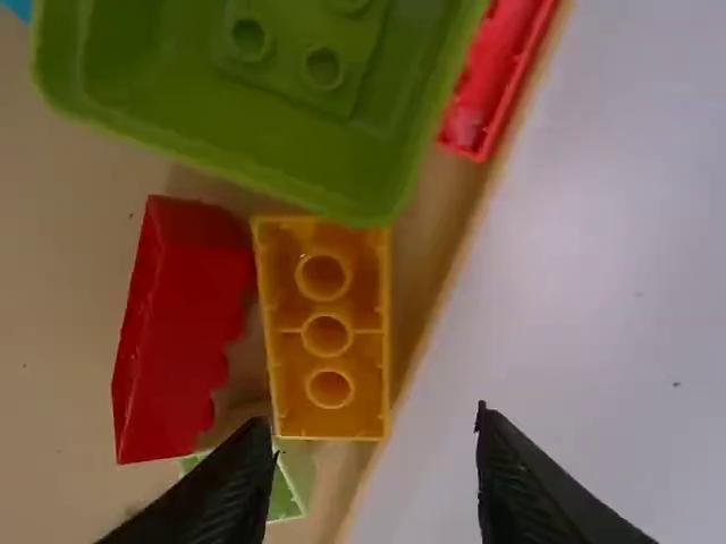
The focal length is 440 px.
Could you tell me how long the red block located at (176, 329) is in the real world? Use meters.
0.070 meters
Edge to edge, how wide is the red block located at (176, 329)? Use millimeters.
27 millimeters
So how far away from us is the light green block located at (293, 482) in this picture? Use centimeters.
13.1 centimeters
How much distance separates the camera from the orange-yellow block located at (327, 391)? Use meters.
0.122 meters
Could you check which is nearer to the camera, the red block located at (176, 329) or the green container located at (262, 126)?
The green container
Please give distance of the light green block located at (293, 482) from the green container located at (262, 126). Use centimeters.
10.1 centimeters
